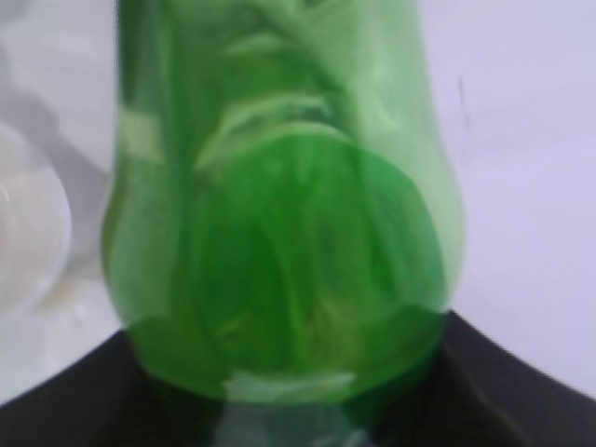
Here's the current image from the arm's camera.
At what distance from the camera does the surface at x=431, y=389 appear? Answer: 0.08 meters
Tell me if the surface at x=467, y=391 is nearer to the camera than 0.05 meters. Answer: No
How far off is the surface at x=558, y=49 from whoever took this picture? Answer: 0.34 meters
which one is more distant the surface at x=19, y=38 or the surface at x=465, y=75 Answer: The surface at x=465, y=75
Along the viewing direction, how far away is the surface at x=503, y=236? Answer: 0.35 meters
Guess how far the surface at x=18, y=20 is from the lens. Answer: 0.26 meters
